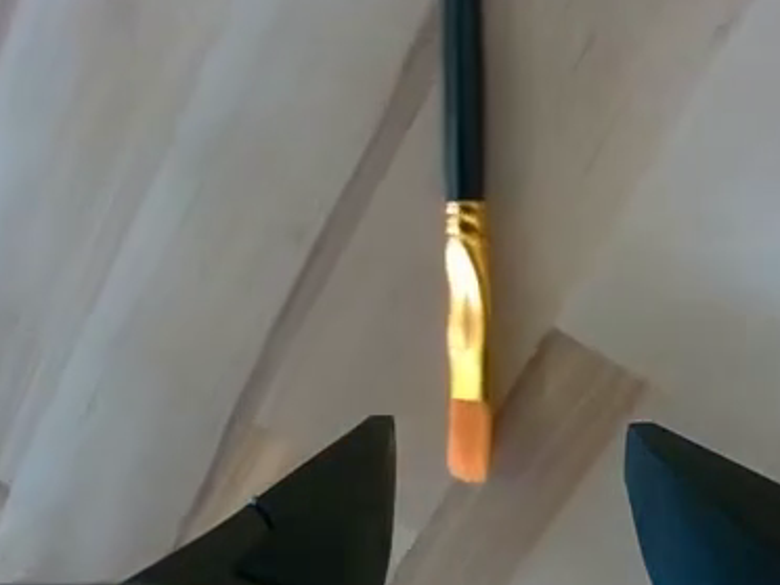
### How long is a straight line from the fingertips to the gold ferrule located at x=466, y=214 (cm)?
4.6

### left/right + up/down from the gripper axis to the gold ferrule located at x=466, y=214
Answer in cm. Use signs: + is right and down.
[-0.7, -3.2]

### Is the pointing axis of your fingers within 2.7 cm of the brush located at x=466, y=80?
no

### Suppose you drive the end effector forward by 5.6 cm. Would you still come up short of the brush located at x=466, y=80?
no

